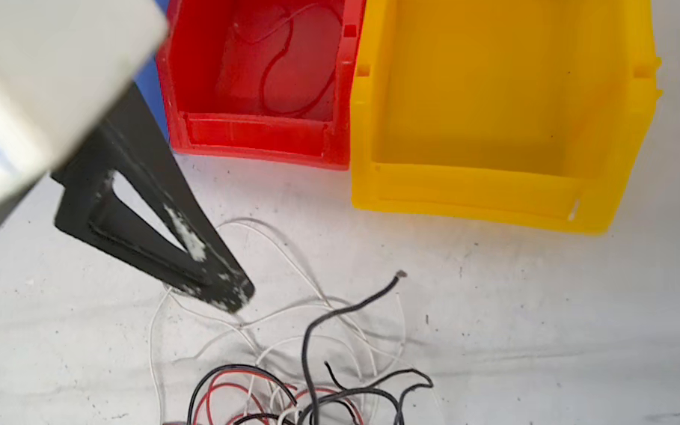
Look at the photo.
The red bin seen at <258, 140> sits 0.320 meters from the camera.
From the lens, the spot at <415, 343> is about 0.319 meters away.
From the viewpoint of this photo, the spot at <595, 322> is 0.315 meters away.
The spot at <429, 34> has a depth from the camera of 0.363 meters.
The spot at <37, 410> and the red bin seen at <258, 140> sit about 0.244 meters from each other.
The spot at <424, 32> sits 0.363 meters from the camera.
Going straight from the spot at <595, 322> to the spot at <424, 32> covers 0.186 meters.
The spot at <37, 410> sits 0.326 meters from the camera.
